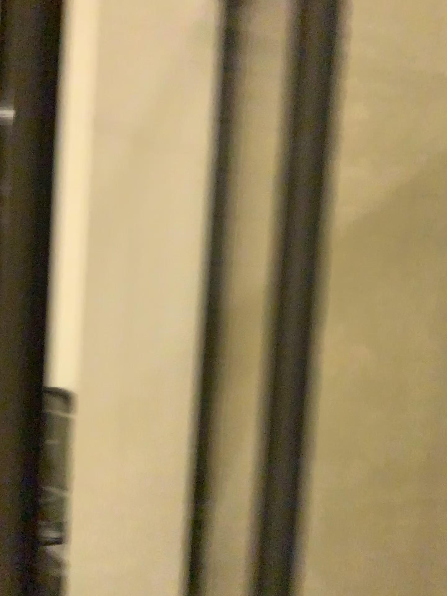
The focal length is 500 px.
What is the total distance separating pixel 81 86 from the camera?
7.46ft

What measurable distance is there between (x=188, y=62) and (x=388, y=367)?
39.8 inches

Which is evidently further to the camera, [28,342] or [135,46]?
[135,46]

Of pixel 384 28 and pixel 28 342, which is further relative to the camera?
pixel 384 28

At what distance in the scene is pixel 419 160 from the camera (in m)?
0.81

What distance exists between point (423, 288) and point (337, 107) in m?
0.31

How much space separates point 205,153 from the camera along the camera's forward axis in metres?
1.33

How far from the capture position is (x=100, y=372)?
4.99 feet

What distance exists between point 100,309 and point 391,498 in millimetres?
967

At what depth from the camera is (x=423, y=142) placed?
0.79 meters

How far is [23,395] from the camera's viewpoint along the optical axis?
72 cm

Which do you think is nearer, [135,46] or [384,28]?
[384,28]

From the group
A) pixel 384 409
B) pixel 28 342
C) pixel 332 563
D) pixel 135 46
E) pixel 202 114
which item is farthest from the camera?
pixel 135 46

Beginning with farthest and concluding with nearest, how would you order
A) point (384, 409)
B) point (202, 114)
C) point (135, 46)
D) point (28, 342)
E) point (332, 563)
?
point (135, 46) > point (202, 114) > point (332, 563) > point (384, 409) > point (28, 342)

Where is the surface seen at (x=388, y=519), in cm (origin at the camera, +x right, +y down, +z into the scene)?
(30, 41, 92)

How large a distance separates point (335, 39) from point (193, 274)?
78 cm

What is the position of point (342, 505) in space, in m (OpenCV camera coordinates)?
(0.23, 0.40, 0.96)

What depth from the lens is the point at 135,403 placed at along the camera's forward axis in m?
1.48

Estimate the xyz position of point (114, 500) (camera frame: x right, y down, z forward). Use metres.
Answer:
(-0.35, 0.65, 1.59)

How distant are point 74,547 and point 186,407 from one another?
2.28ft

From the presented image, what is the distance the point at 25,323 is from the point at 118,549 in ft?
3.52

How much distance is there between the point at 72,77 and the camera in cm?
229

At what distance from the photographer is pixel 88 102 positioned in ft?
7.43
